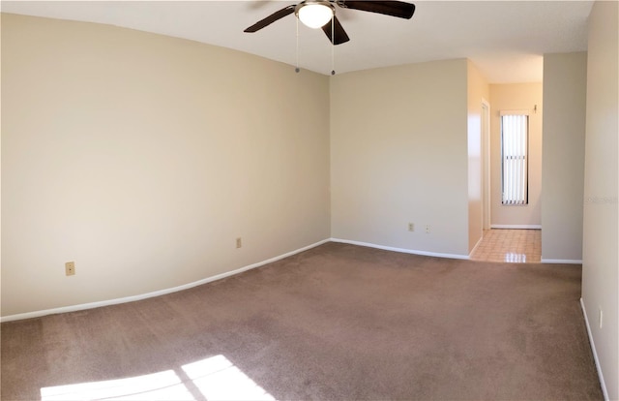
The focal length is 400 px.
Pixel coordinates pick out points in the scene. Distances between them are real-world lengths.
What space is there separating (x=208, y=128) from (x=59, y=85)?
1.31 m

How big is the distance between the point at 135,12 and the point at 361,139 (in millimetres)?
3215

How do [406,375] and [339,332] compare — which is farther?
[339,332]

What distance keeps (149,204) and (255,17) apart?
6.17 feet

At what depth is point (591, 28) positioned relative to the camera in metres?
3.04

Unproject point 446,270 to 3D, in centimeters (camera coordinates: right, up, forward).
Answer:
(150, -77, 438)

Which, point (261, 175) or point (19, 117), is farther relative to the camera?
point (261, 175)

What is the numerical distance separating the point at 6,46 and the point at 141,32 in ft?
3.30

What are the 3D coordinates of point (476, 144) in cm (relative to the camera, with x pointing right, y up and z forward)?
(223, 74, 534)

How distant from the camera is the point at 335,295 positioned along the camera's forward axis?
3.65m

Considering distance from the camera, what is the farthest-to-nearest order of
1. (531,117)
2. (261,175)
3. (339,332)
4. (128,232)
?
(531,117), (261,175), (128,232), (339,332)

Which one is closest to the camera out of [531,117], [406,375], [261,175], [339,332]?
[406,375]

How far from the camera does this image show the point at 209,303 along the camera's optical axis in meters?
3.49

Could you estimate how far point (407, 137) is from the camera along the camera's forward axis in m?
5.09

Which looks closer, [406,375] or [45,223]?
[406,375]

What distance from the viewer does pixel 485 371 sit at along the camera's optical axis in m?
2.33

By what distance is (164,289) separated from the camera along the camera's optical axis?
3762 millimetres

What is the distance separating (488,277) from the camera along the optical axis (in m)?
4.10

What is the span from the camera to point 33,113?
3.07m

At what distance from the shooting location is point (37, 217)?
3123 mm

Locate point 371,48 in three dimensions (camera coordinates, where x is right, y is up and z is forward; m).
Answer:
(0.66, 1.59, 4.19)

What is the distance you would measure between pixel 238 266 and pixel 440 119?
2.96 meters

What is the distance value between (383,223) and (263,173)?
1.81m
